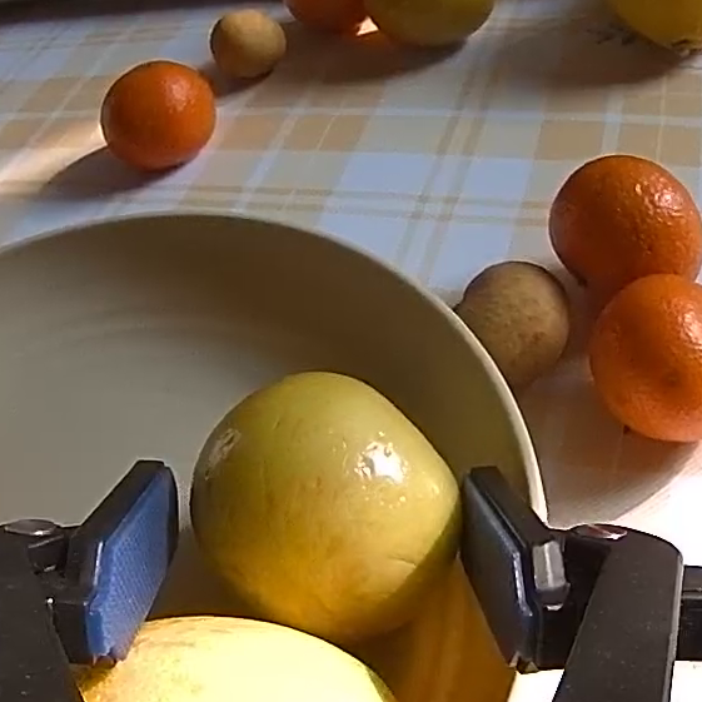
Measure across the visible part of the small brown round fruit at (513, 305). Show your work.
Actual size ≈ 2.6 cm
Edges: (487, 269), (556, 364)
Size in the image = √((556 - 487)² + (364 - 269)²) = 117 px
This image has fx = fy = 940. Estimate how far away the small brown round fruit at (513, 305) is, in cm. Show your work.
Depth = focal length × actual size / size in the image = 940 × 2.6 / 117 = 20.9 cm
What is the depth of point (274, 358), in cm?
22.0
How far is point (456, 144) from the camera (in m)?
0.282
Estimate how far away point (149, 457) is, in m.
0.210
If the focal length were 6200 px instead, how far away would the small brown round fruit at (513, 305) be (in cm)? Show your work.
Depth = focal length × actual size / size in the image = 6200 × 2.6 / 117 = 137.8 cm
